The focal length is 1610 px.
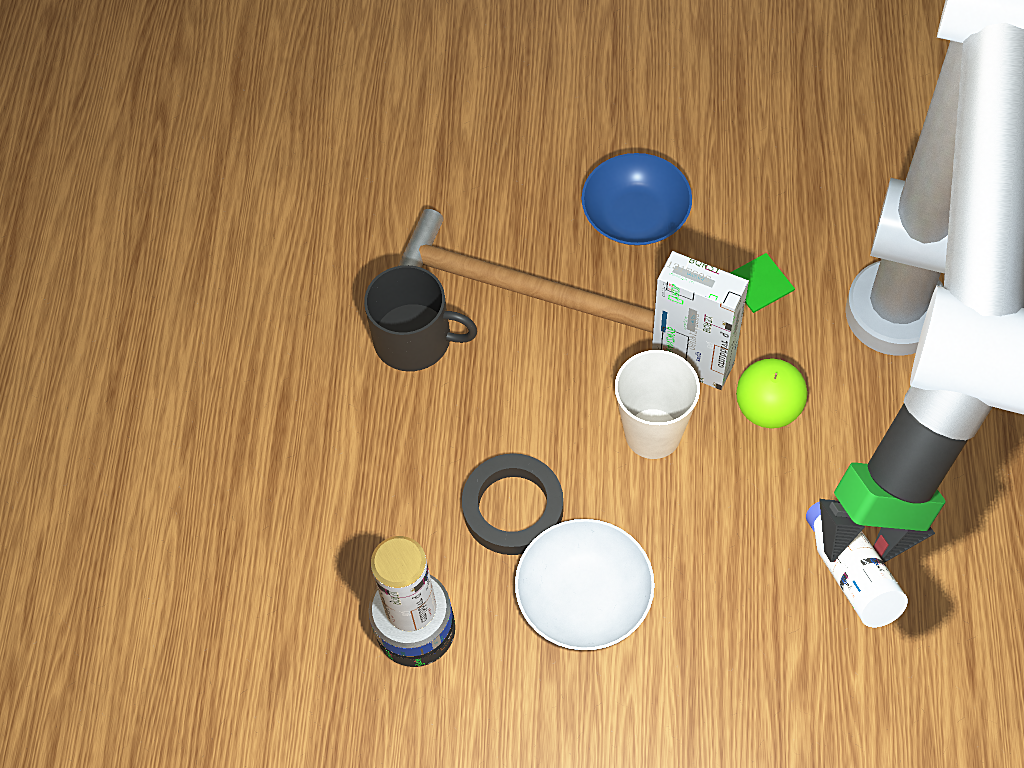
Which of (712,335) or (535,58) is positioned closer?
(712,335)

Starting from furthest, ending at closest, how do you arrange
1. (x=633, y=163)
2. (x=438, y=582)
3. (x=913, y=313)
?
1. (x=633, y=163)
2. (x=913, y=313)
3. (x=438, y=582)

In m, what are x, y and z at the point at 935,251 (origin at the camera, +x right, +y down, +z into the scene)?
(0.442, -0.138, 1.682)

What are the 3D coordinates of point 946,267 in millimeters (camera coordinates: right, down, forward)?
(359, -96, 1334)

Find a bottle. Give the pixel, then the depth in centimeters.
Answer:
[862, 577], 141.2 centimeters

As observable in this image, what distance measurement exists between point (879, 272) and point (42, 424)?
0.967 metres

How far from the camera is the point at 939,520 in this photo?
1.760 m

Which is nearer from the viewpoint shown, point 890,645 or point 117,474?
point 890,645

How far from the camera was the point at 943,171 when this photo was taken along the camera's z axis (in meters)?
1.540

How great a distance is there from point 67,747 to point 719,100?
1092 millimetres

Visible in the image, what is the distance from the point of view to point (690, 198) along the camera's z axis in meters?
1.929

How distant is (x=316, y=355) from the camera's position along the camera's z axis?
1.886 meters

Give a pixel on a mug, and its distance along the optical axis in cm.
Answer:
(409, 311), 190.4 cm

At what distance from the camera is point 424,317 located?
1.899 m

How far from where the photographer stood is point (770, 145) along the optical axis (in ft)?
6.563

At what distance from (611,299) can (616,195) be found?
6.31 inches

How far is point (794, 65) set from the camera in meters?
2.057

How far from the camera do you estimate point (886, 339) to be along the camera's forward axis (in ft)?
6.003

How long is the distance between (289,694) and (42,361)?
0.515 metres
